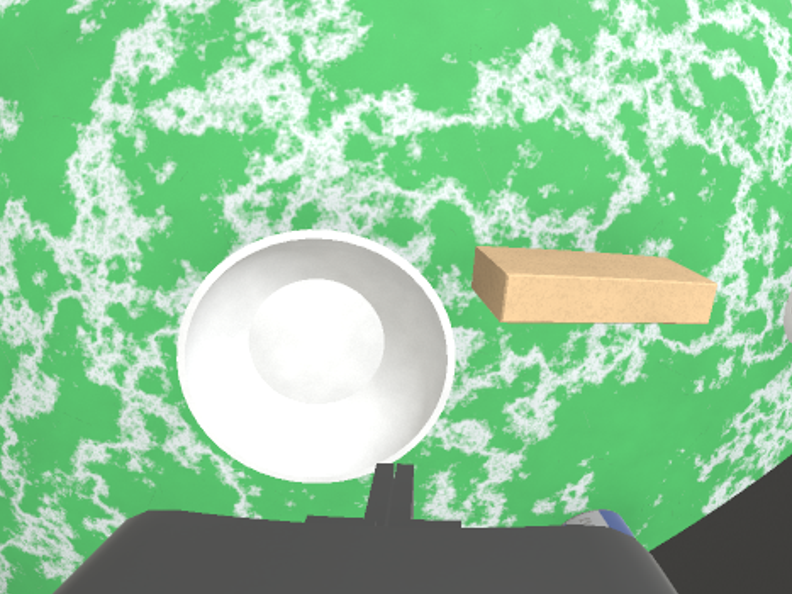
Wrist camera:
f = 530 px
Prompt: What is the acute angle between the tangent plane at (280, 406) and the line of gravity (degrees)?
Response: about 57°

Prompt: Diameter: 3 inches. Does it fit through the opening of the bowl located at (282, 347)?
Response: yep

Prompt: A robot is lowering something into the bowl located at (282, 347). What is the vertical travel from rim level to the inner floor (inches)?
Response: about 1 inch

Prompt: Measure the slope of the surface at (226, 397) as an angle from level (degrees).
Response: about 45°

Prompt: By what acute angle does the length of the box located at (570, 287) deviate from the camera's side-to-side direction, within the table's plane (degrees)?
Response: about 3°

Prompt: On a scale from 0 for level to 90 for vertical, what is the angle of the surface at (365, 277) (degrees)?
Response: about 37°

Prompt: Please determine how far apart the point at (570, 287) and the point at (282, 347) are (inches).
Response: about 5 inches

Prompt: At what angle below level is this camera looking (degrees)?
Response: about 70°

